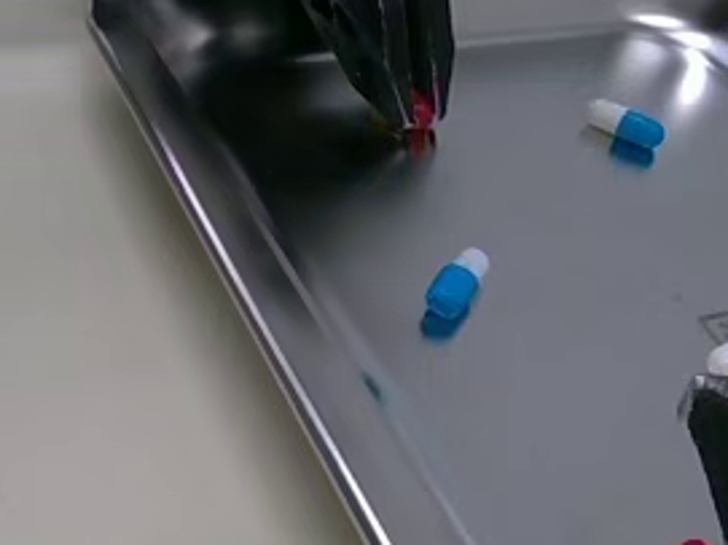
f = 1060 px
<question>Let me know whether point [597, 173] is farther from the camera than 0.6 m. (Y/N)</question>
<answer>N</answer>
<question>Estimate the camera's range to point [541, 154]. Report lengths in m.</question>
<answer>Estimated at 0.268 m.</answer>
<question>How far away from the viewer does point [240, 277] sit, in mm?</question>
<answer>Roughly 176 mm.</answer>
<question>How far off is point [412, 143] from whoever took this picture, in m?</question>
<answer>About 0.259 m from the camera.</answer>
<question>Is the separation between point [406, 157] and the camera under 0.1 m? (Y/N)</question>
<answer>N</answer>
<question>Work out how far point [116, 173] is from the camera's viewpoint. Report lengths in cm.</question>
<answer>The depth is 23.7 cm.</answer>
